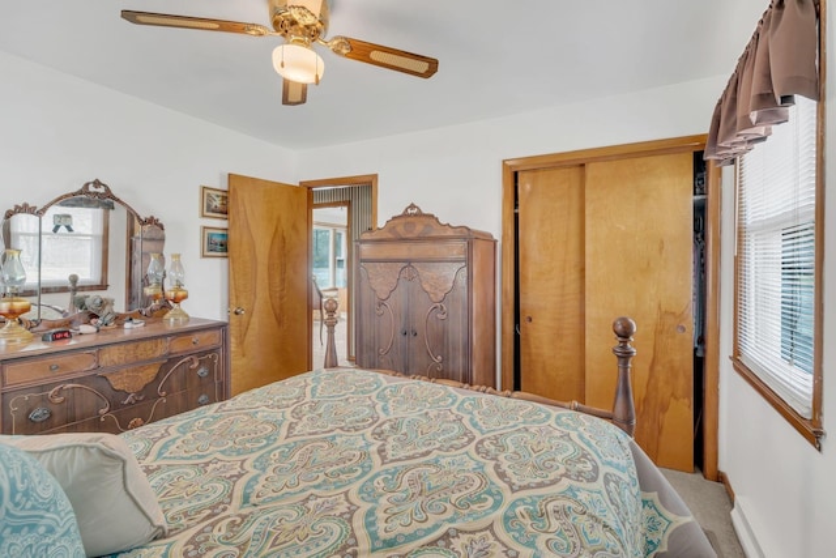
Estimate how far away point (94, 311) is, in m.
2.602
